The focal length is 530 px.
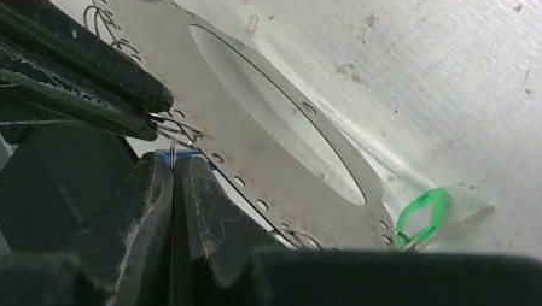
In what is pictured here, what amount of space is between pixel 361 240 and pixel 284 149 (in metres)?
0.06

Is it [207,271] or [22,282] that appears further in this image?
[207,271]

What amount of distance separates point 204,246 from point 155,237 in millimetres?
10

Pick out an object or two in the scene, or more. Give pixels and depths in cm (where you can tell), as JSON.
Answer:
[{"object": "blue key", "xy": [165, 157]}, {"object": "keyring", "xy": [158, 35]}, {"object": "green key", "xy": [420, 216], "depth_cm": 24.8}]

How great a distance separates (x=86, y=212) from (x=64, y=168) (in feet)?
0.12

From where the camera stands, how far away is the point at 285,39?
27.4 centimetres

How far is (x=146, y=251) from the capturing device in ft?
0.26

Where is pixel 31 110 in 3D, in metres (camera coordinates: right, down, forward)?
(-0.073, -0.013, 0.152)

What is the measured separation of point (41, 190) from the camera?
35.3cm

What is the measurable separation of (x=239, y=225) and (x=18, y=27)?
0.08 meters

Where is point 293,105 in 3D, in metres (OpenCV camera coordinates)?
(0.011, -0.025, 0.273)

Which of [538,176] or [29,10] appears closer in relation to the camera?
[29,10]

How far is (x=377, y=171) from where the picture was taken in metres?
0.26

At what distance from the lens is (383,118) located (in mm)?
255

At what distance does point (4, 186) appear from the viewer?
1.221ft

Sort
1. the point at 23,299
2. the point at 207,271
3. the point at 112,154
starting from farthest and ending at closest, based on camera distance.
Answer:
the point at 112,154 > the point at 207,271 > the point at 23,299

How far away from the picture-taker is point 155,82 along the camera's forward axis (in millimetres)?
138

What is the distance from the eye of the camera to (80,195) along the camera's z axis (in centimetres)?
33.9
